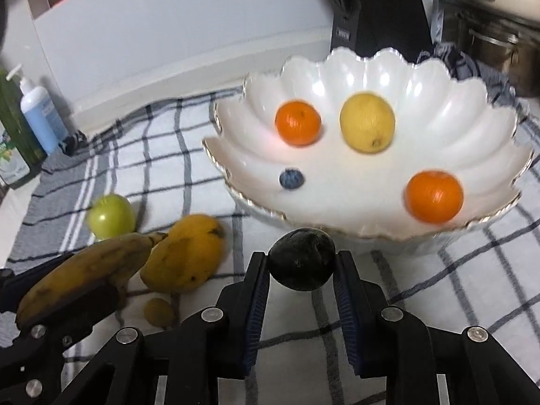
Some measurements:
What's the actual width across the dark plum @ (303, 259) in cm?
2.9 cm
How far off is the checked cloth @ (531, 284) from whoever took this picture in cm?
16.8 cm
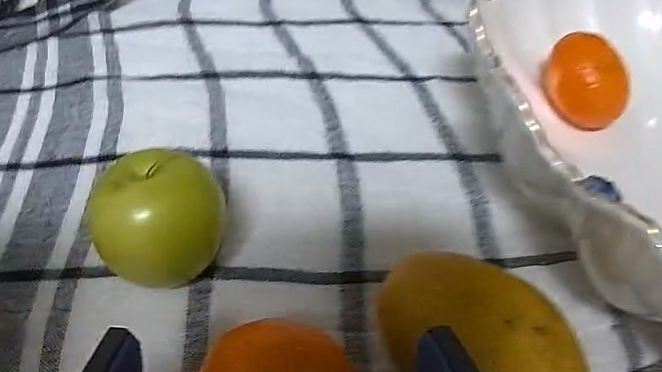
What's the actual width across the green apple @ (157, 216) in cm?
4.8 cm
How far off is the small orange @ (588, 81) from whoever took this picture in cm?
20.6 cm
